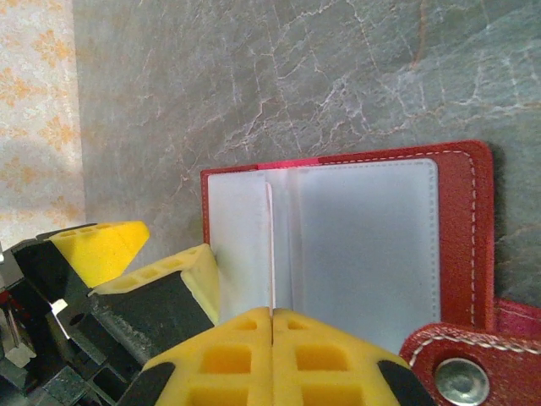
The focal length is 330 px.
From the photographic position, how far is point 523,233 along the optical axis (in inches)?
3.14

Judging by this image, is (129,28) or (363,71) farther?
(129,28)

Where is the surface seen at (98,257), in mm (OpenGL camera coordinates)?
(-125, -41, -235)

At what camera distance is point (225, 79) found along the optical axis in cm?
18.3

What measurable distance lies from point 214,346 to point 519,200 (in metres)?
0.080

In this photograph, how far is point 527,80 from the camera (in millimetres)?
77

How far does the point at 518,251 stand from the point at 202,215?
17.4 cm

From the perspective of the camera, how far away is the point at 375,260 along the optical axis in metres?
0.107

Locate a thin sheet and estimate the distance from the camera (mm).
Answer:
(270,245), 150 mm

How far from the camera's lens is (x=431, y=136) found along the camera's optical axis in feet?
0.314

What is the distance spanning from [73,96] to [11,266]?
0.511 metres

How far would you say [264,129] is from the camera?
15.8cm

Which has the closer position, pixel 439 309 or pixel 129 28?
pixel 439 309

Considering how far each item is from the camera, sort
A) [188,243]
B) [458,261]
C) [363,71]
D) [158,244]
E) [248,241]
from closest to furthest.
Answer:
[458,261]
[363,71]
[248,241]
[188,243]
[158,244]

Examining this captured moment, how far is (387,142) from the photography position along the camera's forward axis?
10.7 cm

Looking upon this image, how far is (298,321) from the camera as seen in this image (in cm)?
8.1

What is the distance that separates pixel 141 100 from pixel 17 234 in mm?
452

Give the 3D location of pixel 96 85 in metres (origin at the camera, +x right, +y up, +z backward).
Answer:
(-0.242, 0.157, -0.447)

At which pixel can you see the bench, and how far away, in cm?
(296, 76), 13.8 cm

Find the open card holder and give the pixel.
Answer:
[372,245]
